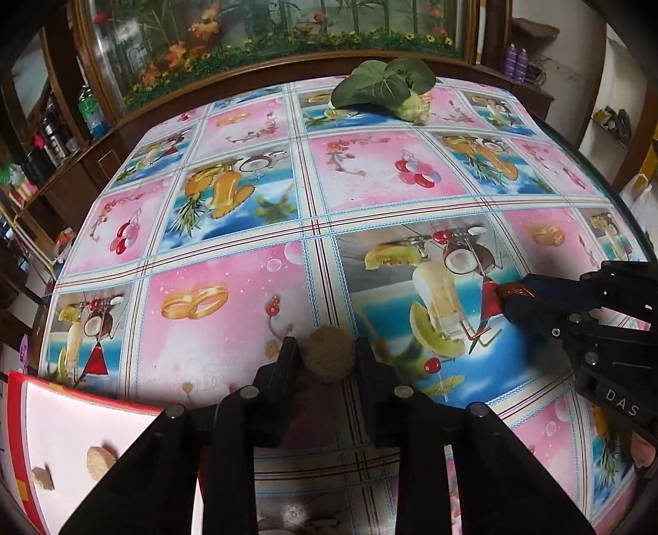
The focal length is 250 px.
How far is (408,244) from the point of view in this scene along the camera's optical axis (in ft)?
0.533

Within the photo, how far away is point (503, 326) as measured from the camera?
0.413ft

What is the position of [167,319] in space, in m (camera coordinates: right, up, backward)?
(-0.108, -0.028, -0.147)

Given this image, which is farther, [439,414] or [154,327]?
[154,327]

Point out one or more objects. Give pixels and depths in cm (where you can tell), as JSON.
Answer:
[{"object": "leafy cabbage", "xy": [386, 89], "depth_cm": 24.2}, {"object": "table", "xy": [369, 194], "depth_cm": 19.3}, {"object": "red-rimmed tray", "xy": [78, 416]}]

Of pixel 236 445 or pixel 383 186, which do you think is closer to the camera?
pixel 236 445

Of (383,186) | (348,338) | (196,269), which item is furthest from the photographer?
(383,186)

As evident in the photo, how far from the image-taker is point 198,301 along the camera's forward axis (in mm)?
152

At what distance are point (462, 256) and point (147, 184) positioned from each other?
34.4 centimetres

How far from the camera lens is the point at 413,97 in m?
0.239

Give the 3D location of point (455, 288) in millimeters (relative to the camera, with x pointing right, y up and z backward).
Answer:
(80, -6, -143)

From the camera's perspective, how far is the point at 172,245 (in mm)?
183

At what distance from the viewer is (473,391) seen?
110mm

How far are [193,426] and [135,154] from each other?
44.4cm

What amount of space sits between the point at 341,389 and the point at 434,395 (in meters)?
0.049

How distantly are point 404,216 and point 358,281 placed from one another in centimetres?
6.5

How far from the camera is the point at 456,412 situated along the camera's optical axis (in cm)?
6.8

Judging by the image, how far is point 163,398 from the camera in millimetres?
118
